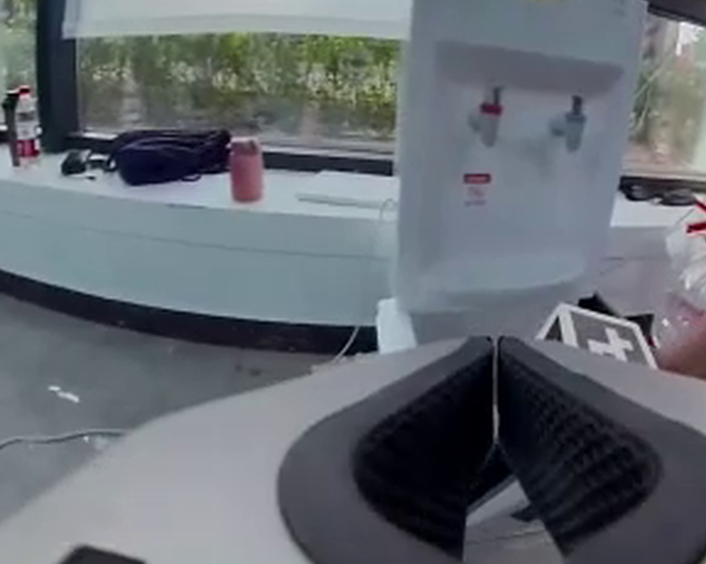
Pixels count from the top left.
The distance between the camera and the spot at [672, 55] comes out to 74.9 centimeters.
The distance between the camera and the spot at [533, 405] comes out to 9.1 centimeters.
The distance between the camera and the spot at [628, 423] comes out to 6.1 centimeters.
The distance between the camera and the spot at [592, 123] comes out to 36.4 centimeters.
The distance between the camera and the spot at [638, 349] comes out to 19.5 centimeters.
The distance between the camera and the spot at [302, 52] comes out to 95.9 centimeters.
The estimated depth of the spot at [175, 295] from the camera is 99.6 centimeters.
